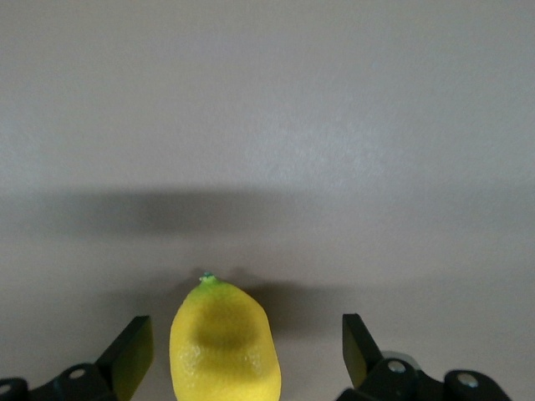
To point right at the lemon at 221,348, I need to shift 13 mm to the left and 14 mm down.
